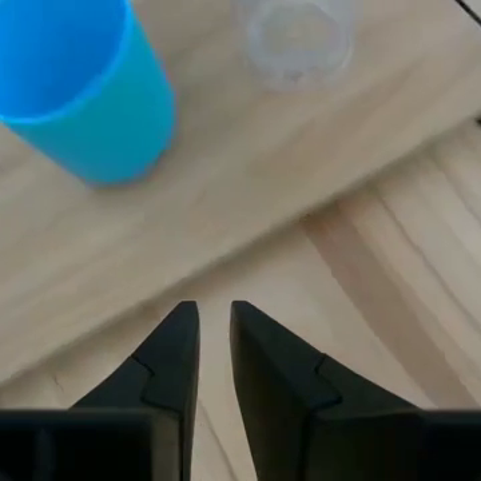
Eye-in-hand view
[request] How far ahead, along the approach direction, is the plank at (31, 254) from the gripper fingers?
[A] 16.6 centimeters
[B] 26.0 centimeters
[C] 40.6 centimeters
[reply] A
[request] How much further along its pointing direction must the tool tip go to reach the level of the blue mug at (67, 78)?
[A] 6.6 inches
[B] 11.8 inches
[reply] A
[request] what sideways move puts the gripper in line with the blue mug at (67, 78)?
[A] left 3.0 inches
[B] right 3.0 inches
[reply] A
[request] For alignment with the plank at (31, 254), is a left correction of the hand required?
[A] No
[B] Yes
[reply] B
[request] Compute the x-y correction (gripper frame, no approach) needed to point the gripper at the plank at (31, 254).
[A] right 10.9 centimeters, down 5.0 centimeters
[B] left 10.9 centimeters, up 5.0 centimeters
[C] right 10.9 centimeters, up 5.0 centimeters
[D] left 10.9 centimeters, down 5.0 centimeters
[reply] D
